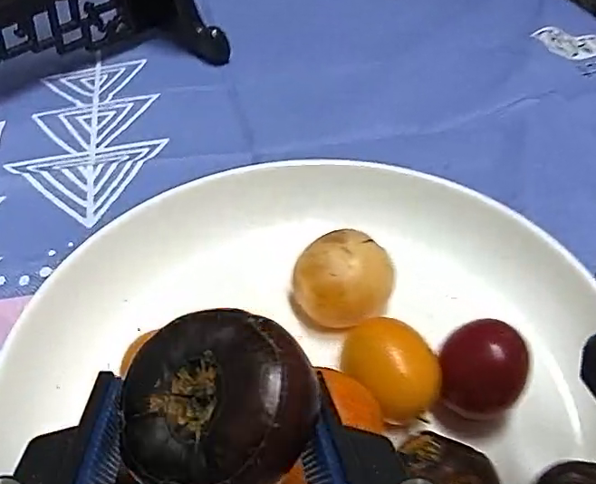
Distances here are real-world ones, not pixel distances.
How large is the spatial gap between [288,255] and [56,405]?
12.2 cm

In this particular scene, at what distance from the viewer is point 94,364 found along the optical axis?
0.207 metres

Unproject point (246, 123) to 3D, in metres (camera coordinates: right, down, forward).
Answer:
(-0.032, -0.076, 0.354)

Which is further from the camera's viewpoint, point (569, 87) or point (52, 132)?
point (569, 87)

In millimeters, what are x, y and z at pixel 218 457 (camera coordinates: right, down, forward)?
(-13, 38, 92)

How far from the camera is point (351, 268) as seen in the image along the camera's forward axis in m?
0.219

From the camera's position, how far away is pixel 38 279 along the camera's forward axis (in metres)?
0.253

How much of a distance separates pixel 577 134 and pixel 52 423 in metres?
0.363

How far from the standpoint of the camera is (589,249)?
0.926 ft

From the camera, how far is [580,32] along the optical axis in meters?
0.472

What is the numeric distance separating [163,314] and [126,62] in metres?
0.266

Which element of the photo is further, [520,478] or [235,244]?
[235,244]

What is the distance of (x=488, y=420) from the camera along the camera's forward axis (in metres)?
0.206

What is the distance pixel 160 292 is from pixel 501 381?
14.5cm

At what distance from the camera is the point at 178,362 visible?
10.4 centimetres

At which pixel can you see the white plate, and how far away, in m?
(500, 271), 0.245 m

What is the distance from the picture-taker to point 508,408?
0.192 meters

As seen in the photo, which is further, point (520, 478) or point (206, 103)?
point (206, 103)
